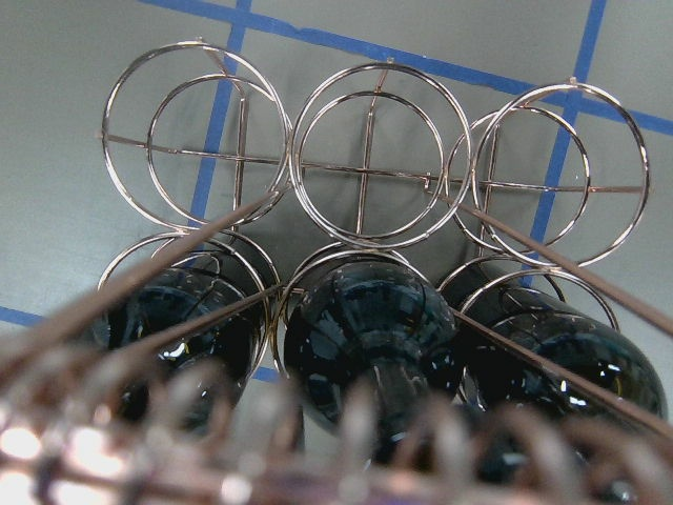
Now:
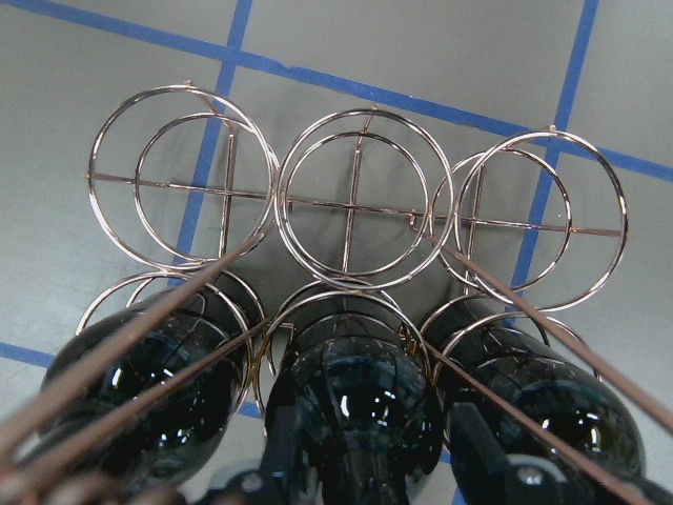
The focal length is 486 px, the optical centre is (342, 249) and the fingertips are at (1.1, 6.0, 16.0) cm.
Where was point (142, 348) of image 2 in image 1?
[160, 305]
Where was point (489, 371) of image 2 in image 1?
[507, 328]
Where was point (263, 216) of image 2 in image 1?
[277, 176]
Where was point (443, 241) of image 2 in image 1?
[460, 199]
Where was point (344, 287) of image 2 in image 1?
[360, 246]
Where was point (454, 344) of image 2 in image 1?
[472, 303]
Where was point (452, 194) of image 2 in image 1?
[470, 150]
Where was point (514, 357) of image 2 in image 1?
[532, 314]
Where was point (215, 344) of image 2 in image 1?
[233, 301]
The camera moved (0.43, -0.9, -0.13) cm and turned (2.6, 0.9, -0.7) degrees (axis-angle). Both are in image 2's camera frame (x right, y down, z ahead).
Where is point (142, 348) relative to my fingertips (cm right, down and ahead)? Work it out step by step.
Same point in image 1: (160, 305)
Lens distortion: small
Corrected for the turn = (160, 305) rotated by (-2.6, -0.9, 0.7) degrees = (149, 326)
Shift in y = 326 - 348 = -22 px
Pixels from centre = 326 - 249 = 77 px
Depth = (focal length × move down - pixels from centre × move ahead) / shift = (486 × (-0.9) - 77 × (-0.13)) / (-22) = (-437.4 - (-10.01)) / (-22) = -427.39 / (-22) = 19.4 cm
Right of the camera = (x - centre x) × depth / focal length = (142 - 342) × 19.4 / 486 = -8.0 cm
Down from the camera = (y - centre y) × depth / focal length = (348 - 249) × 19.4 / 486 = 4.0 cm
Offset = (right, down, depth) - fingertips = (-8.0, 4.0, 19.4) - (1.1, 6.0, 16.0) = (-9.1, -2.0, 3.4) cm
Between the fingers? no
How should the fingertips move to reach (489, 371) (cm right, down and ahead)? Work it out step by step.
Same point in image 1: (507, 328)
Lens distortion: small
Corrected for the turn = (507, 328) rotated by (-2.6, -0.9, 0.7) degrees = (499, 352)
Shift in y = 352 - 371 = -19 px
Pixels from centre = 352 - 249 = 103 px
Depth = (focal length × move down - pixels from centre × move ahead) / shift = (486 × (-0.9) - 103 × (-0.13)) / (-19) = (-437.4 - (-13.39)) / (-19) = -424.01 / (-19) = 22.3 cm
Right of the camera = (x - centre x) × depth / focal length = (489 - 342) × 22.3 / 486 = 6.7 cm
Down from the camera = (y - centre y) × depth / focal length = (371 - 249) × 22.3 / 486 = 5.6 cm
Offset = (right, down, depth) - fingertips = (6.7, 5.6, 22.3) - (1.1, 6.0, 16.0) = (5.6, -0.4, 6.3) cm
Between the fingers? no
